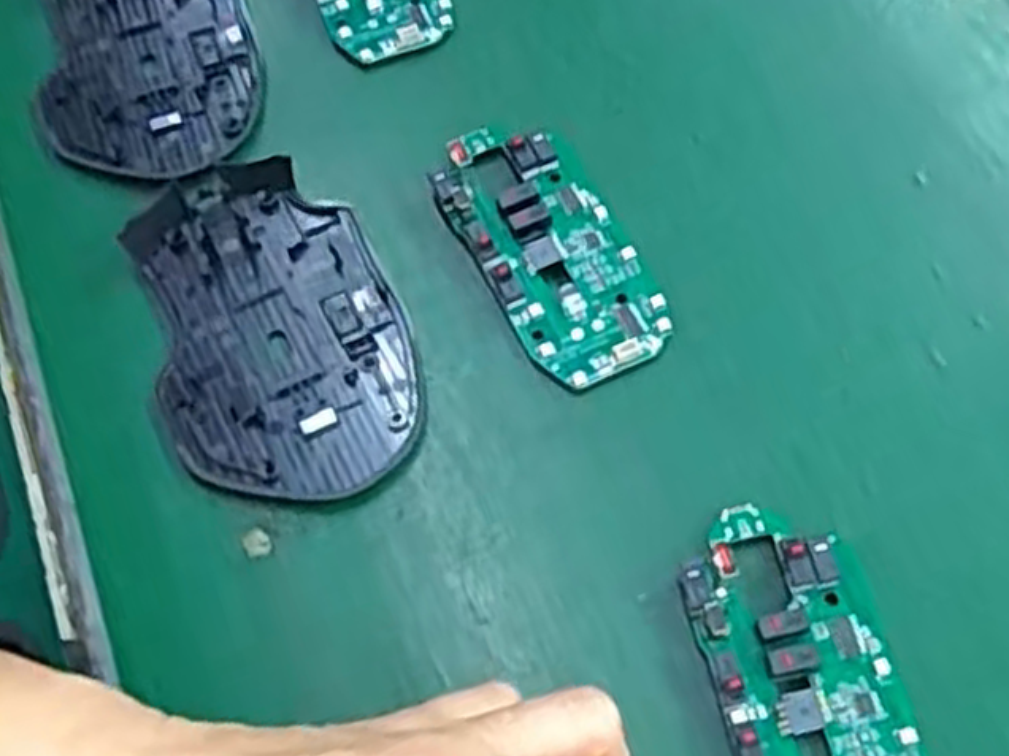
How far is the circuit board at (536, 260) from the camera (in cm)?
34.7
